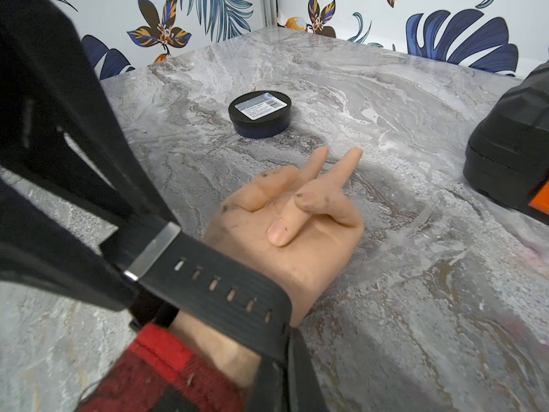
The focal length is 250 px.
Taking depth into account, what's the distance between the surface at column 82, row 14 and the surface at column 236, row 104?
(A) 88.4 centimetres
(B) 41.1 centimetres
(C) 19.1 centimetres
(B)
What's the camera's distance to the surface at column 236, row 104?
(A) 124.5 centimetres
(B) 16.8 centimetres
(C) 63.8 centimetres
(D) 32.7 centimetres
(D)
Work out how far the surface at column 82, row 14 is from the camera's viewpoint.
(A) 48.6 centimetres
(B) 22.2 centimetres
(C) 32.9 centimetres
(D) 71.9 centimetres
(A)
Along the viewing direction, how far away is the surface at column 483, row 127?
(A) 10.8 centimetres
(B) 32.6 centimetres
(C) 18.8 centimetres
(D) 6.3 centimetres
(C)
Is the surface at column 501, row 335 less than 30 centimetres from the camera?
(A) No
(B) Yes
(B)
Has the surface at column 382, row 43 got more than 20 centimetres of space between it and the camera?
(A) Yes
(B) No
(A)
